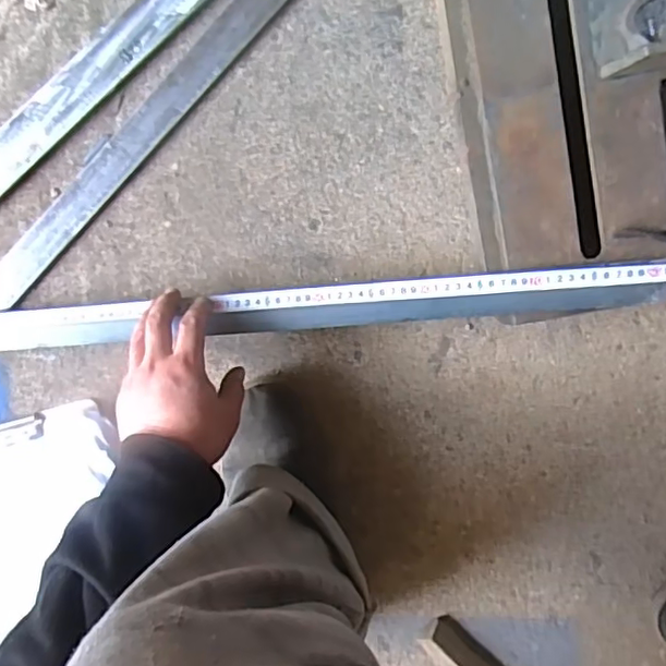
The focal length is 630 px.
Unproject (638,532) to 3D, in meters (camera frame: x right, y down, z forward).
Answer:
(0.313, 0.204, 0.667)

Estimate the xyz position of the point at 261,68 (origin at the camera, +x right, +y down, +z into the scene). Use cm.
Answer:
(-7.1, -26.3, 60.7)

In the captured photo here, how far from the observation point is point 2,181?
24.17 inches

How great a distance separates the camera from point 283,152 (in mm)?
619

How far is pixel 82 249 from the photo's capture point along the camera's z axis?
0.631m

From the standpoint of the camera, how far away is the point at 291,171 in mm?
621

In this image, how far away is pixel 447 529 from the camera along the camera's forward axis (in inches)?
26.25

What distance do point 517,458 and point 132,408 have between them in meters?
0.388

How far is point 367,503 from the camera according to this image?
655 mm

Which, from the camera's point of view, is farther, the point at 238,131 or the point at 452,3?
the point at 238,131

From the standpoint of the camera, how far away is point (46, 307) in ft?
2.095

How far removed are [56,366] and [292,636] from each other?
0.467m

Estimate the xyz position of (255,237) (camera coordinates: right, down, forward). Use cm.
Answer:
(-7.9, -9.8, 63.0)

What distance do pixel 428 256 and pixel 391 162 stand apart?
3.96 inches

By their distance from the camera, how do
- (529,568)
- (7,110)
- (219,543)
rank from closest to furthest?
(219,543) < (7,110) < (529,568)

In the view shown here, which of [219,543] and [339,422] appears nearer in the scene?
[219,543]

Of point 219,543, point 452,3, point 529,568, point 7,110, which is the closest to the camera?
point 219,543

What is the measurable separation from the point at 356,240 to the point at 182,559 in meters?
0.386

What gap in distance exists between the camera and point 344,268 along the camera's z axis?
63.5 centimetres

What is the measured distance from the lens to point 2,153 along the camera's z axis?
1.991 ft

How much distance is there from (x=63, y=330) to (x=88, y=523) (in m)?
0.261

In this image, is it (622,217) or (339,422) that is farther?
(339,422)

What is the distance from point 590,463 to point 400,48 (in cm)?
45.9
